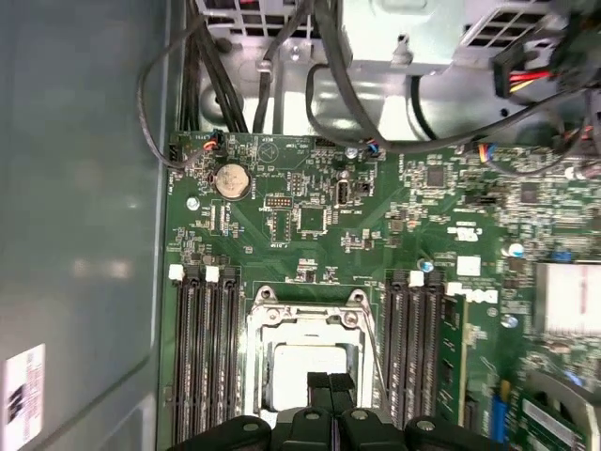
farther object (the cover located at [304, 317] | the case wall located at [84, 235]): The cover.
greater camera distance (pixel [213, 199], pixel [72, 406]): Pixel [213, 199].
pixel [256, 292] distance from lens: 22 cm.
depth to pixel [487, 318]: 22 cm.
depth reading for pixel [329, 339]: 22 cm.
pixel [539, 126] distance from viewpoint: 24 cm.
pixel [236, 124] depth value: 24 cm.
